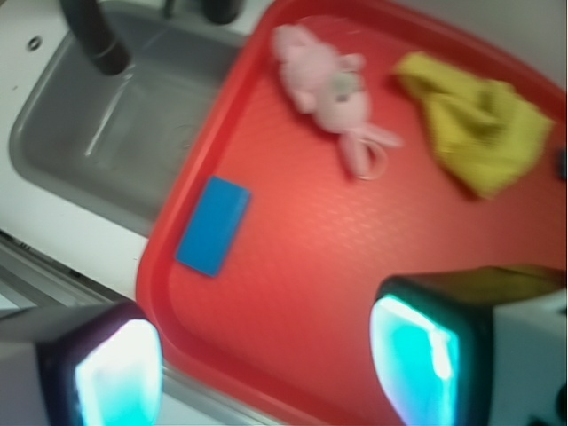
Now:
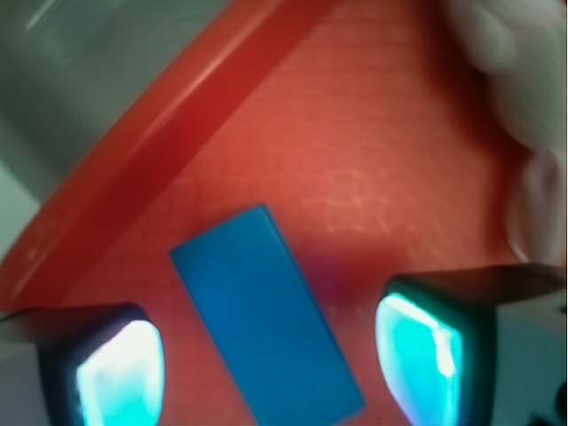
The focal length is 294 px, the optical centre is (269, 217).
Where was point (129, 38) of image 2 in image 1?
[155, 150]
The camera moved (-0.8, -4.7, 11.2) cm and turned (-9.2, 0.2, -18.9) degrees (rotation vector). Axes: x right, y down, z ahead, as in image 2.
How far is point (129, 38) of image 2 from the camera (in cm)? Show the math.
Match in image 1: (155, 150)
Lens distortion: too large to triangulate
Depth ≈ 11.5 cm
